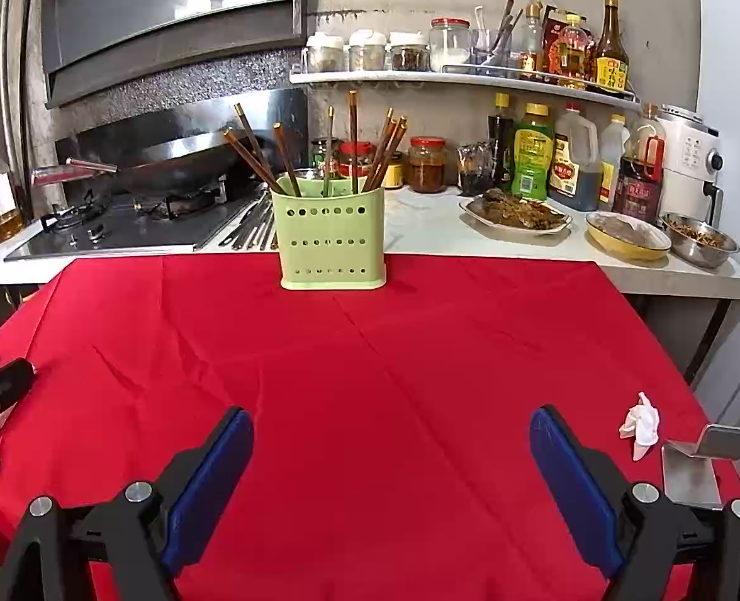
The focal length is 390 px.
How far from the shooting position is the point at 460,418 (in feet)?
1.061

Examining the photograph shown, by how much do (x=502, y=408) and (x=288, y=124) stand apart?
0.866 metres

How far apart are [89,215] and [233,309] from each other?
0.751m

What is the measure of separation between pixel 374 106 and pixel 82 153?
38.15 inches

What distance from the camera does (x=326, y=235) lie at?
47.6cm

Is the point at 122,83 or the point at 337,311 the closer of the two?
the point at 337,311

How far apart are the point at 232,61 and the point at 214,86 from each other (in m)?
0.082

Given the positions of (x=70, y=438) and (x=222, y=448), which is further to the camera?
(x=70, y=438)

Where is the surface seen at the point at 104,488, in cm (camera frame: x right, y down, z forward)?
(-23.1, 15.9, 24.7)

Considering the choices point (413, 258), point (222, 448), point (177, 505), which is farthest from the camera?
point (413, 258)

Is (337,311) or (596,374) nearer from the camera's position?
(596,374)

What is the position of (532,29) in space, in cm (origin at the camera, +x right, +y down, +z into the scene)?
(35.6, -61.4, 65.9)

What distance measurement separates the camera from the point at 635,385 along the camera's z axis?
33.4 centimetres

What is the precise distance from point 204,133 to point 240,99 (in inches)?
5.51

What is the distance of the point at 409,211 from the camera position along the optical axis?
2.594 feet

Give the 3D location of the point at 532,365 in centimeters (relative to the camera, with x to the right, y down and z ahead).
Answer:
(16.8, 6.7, 37.4)

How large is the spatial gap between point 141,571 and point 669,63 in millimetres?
1275

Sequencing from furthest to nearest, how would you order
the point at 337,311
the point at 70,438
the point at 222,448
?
the point at 337,311 → the point at 70,438 → the point at 222,448

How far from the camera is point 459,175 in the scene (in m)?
0.891

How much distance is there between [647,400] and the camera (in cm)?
28.6

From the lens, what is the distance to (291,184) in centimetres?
50.1

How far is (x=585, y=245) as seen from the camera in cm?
64.6

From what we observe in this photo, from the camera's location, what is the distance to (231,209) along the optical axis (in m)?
0.804
